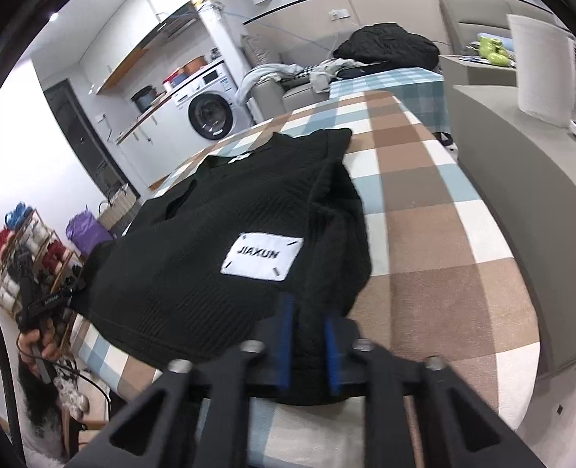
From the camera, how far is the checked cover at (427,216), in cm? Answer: 17.2 cm
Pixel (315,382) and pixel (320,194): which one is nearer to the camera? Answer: pixel (315,382)
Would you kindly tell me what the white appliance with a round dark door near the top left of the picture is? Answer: It is a front-loading washing machine.
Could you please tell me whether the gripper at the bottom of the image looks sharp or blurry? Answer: Blurry
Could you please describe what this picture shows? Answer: A black garment is spread over a table with a checked cover in a room with a washing machine, cabinets and a sofa, with a dark gripper in the foreground.
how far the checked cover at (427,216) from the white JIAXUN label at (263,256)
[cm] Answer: 14.1 cm
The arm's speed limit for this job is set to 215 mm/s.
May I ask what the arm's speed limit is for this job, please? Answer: 215 mm/s
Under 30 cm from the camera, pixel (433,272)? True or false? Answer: true
